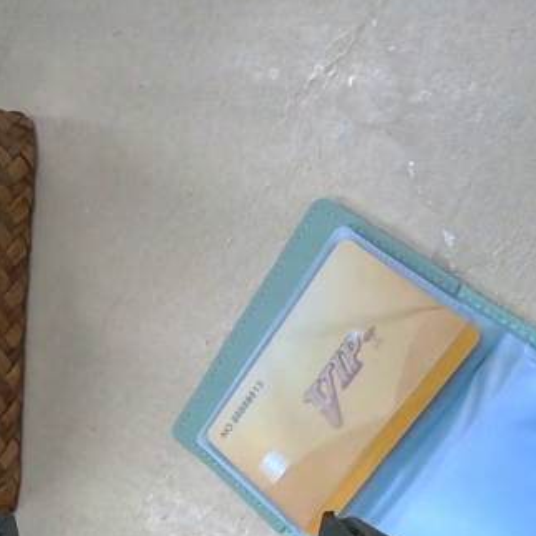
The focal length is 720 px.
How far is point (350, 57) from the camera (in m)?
0.250
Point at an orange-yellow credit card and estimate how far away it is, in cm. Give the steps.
Position in the image: (369, 345)
Edges: (259, 489), (413, 284)
Size in pixels = √((413 − 259)² + (489 − 284)²) = 256 px
True size ≈ 8.6 cm
Depth = focal length × true size / size in pixels = 720 × 8.6 / 256 = 24.2 cm
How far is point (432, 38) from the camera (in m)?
0.236
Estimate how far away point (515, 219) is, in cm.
22.0
